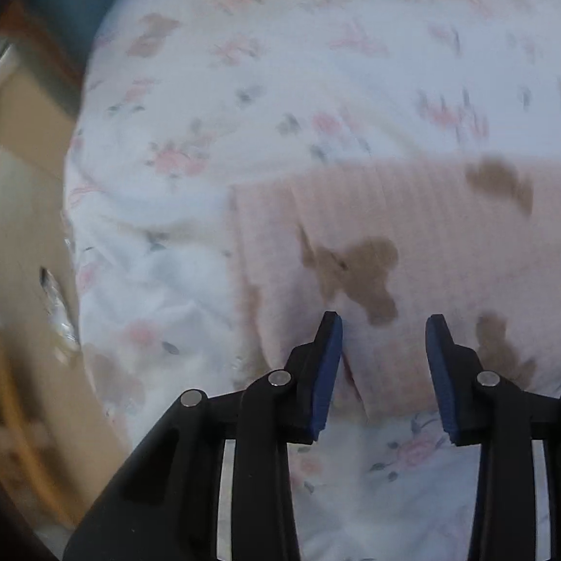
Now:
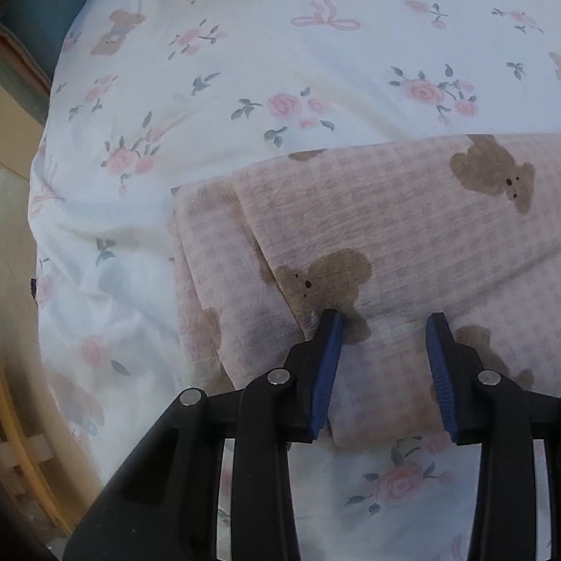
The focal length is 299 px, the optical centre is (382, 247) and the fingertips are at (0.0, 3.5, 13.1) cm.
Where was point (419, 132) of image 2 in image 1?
[440, 151]
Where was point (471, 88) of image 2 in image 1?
[485, 113]
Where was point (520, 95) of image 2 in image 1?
[528, 120]
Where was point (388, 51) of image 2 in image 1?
[413, 75]
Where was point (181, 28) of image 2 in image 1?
[220, 38]
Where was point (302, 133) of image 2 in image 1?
[342, 149]
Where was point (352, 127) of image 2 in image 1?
[384, 145]
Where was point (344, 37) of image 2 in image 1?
[373, 59]
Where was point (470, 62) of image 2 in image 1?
[485, 87]
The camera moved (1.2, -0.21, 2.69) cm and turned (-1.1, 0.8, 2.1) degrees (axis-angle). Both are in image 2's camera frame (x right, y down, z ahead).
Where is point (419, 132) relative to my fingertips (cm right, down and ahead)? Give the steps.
Match in image 1: (440, 151)
Lens distortion: too large to triangulate
Depth by eye: about 14.6 cm
Right of the camera: about 1.9 cm
Down from the camera: about -6.0 cm
Offset = (right, down, depth) - fingertips = (1.9, -6.0, 14.6) - (0.0, 3.5, 13.1) = (1.9, -9.5, 1.5) cm
Between the fingers? no
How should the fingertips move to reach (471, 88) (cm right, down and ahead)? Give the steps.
Match in image 1: (485, 113)
Lens distortion: too large to triangulate
Depth by eye: about 16.2 cm
Right of the camera: about 5.6 cm
Down from the camera: about -10.0 cm
Offset = (right, down, depth) - fingertips = (5.6, -10.0, 16.2) - (0.0, 3.5, 13.1) = (5.6, -13.5, 3.1) cm
Between the fingers? no
